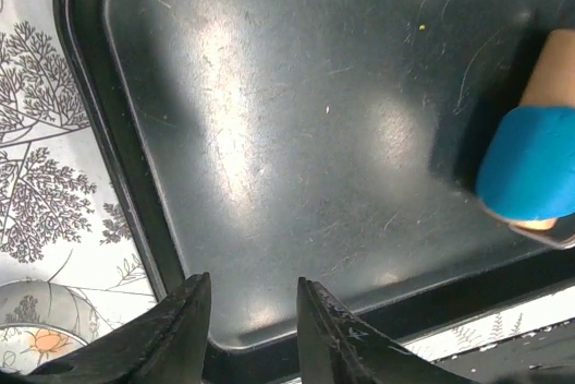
If the robot picked up the black tray near column 300, row 90 and carried it over to the rolling pin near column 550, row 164, would it move up or down in the image?
A) up
B) down
=> B
Which direction, right or left, would a robot push the black tray near column 300, row 90 to get it to the rolling pin?
A) left
B) right
=> B
